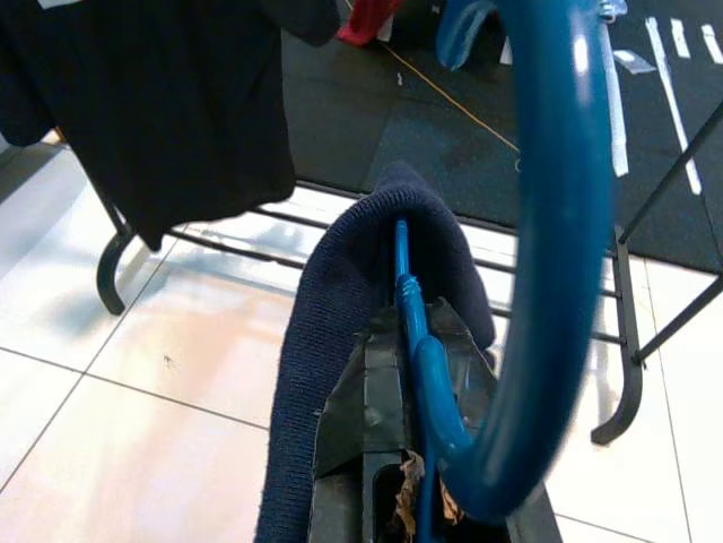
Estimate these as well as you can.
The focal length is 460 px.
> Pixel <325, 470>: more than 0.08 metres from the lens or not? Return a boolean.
false
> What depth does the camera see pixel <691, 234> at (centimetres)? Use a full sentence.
Pixel <691, 234> has a depth from the camera of 110.8 centimetres.
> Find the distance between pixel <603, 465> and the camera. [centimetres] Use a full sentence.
The camera sees pixel <603, 465> at a depth of 78.7 centimetres.
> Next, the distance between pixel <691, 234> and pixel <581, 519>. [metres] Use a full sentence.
Pixel <691, 234> and pixel <581, 519> are 0.759 metres apart.
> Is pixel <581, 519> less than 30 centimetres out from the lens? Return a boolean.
false
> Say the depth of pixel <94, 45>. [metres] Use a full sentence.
From the lens, pixel <94, 45> is about 0.521 metres away.
